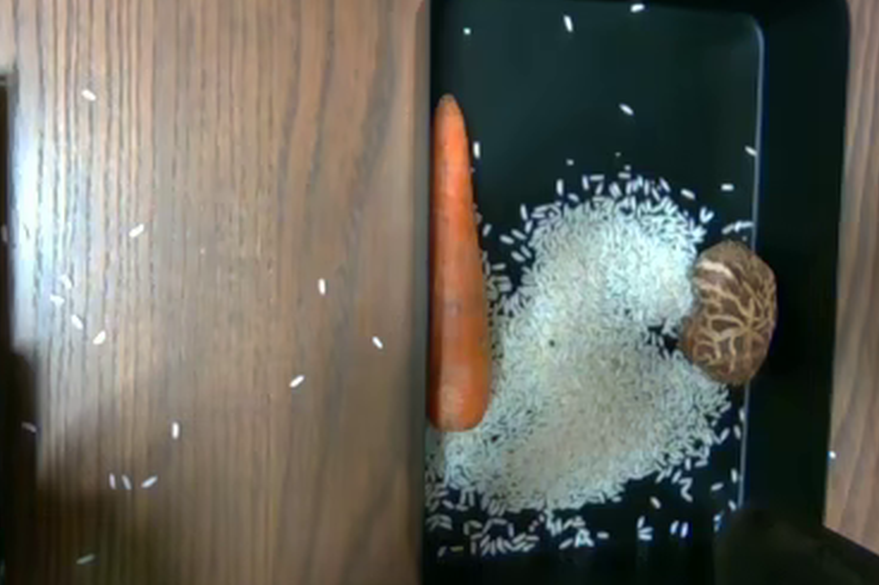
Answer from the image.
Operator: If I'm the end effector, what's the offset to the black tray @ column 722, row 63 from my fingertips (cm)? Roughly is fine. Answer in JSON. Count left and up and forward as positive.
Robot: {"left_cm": -17, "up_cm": 0, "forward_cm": 29}
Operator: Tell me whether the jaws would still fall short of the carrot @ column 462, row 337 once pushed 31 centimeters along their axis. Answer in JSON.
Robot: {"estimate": false}
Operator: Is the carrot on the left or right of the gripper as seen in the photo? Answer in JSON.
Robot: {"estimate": "right"}
